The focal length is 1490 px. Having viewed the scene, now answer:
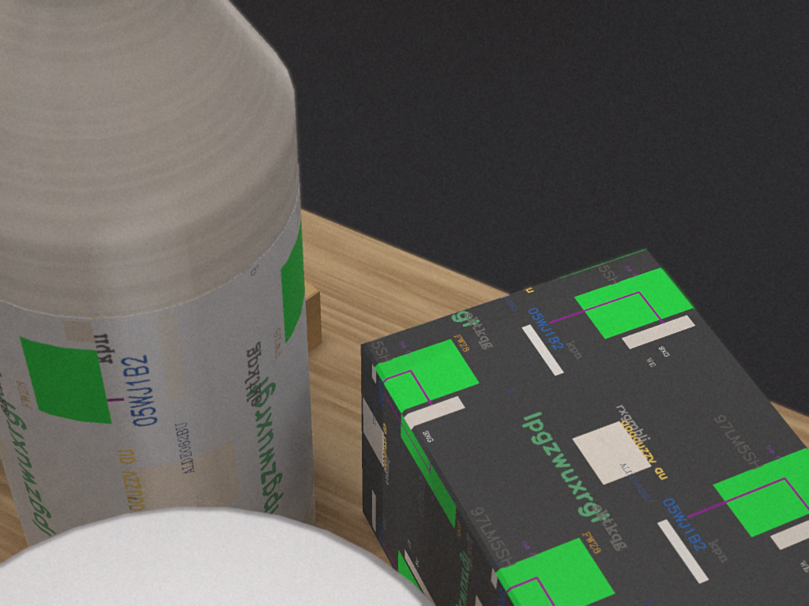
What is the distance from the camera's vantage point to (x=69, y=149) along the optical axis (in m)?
0.23

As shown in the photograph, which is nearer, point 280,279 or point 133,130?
point 133,130

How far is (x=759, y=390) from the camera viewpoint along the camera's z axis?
0.30 m

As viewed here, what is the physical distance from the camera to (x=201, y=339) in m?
0.26

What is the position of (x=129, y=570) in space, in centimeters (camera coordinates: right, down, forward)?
(-3.3, 3.2, 17.8)

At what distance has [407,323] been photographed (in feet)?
1.29

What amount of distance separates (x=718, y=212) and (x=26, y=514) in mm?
1097

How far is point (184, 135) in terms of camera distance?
23.7 centimetres

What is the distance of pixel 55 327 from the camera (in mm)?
252

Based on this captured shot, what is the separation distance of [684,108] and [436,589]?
118.4 centimetres

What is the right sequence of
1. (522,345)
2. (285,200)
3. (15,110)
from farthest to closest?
(522,345), (285,200), (15,110)

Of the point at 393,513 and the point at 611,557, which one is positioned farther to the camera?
the point at 393,513

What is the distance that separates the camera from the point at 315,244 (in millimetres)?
412

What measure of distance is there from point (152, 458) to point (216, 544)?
0.10 metres

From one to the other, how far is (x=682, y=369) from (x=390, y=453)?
0.205 ft

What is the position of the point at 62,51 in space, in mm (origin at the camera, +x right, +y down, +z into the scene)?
(-53, -39, 228)

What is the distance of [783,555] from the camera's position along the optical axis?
0.892ft

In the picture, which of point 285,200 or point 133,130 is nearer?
point 133,130

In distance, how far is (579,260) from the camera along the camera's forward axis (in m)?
1.29

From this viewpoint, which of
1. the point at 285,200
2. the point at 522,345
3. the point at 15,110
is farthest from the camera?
the point at 522,345

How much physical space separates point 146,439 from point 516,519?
0.07m

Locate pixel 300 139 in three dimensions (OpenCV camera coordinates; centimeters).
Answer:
(-9.8, -15.4, 139.9)

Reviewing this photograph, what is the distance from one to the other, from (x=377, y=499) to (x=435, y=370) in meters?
0.05
